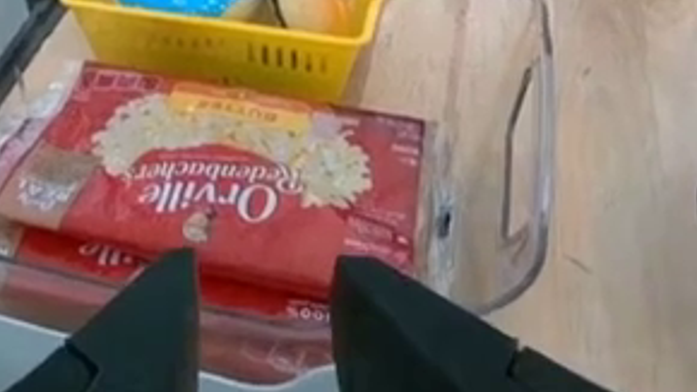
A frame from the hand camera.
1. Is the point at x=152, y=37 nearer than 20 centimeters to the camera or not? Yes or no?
no
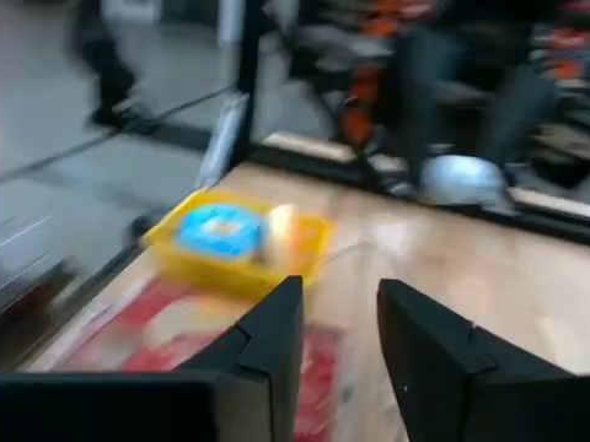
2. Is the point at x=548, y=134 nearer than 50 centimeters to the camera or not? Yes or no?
yes
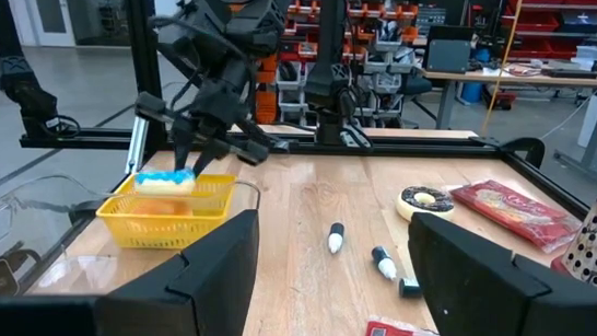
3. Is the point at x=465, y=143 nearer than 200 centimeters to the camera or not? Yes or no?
yes
